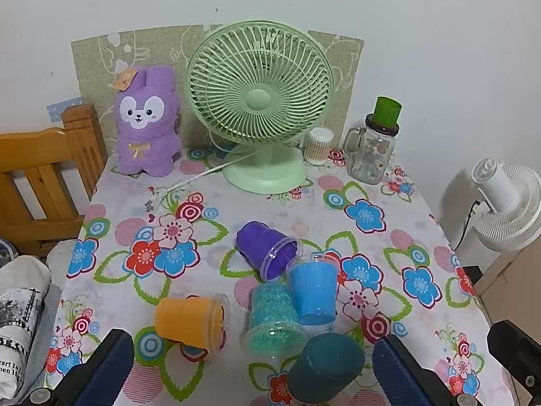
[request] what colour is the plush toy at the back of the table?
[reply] purple with a white face
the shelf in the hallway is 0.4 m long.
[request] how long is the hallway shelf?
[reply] the hallway shelf is 0.4 m long.
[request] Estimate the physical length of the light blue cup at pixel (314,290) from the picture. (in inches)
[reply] 3.5
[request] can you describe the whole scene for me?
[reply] a table with a flowery cloth stands against a pale wall, with several colourful cups grouped in the middle. behind them are a plush toy, a desk fan and a glass jar with a handle. part of a wooden chair shows on the left, and another fan is off to the right.
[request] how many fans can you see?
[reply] there are two fans.
